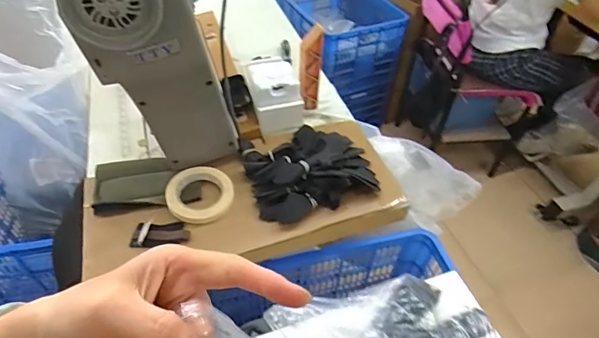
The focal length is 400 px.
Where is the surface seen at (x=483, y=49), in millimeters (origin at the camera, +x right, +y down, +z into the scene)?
(607, -392, 1312)

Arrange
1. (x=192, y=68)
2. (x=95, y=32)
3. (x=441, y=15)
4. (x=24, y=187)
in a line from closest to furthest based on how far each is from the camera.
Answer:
1. (x=95, y=32)
2. (x=192, y=68)
3. (x=24, y=187)
4. (x=441, y=15)

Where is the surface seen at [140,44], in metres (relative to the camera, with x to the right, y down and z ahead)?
(-0.205, -0.160, 0.512)

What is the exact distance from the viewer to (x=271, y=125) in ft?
2.683

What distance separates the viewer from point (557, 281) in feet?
5.076

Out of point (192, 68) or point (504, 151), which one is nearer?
point (192, 68)

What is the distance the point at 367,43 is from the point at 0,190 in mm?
1282

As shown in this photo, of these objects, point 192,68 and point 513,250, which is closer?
point 192,68

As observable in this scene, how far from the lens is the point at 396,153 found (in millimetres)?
911

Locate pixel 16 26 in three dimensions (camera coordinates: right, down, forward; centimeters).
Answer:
(-64.4, -32.3, 90.7)

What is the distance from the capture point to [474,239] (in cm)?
170.5

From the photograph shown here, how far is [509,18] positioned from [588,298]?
105.9cm

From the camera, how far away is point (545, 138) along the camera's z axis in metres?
1.640

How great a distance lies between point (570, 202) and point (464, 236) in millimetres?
412

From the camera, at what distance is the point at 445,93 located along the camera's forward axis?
1422 mm

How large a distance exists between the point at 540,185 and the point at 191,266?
186.6 centimetres

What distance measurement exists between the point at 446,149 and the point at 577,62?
20.74 inches

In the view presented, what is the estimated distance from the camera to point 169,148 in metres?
0.698

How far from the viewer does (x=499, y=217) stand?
1.701 m

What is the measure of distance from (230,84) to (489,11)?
90.5cm

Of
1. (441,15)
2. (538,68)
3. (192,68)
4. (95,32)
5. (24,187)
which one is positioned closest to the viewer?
(95,32)

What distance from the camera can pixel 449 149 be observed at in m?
1.679

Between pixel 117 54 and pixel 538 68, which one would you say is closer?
pixel 117 54
